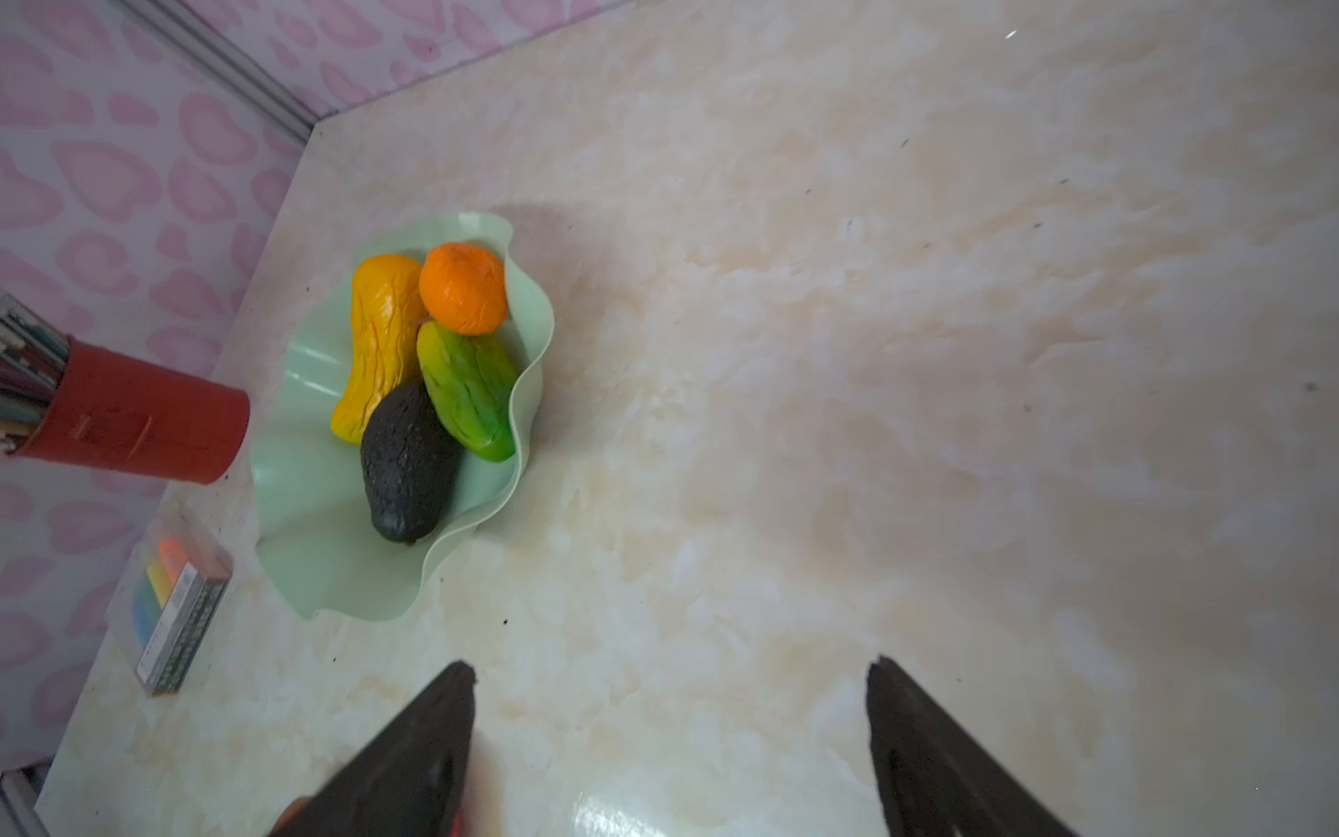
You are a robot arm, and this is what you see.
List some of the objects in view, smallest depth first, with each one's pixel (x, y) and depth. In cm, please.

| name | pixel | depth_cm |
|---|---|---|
| orange fruit | [462, 287] | 25.0 |
| black avocado | [410, 462] | 26.8 |
| light green bowl | [319, 544] | 27.4 |
| yellow butternut squash | [388, 310] | 28.0 |
| clear plastic box | [171, 586] | 38.9 |

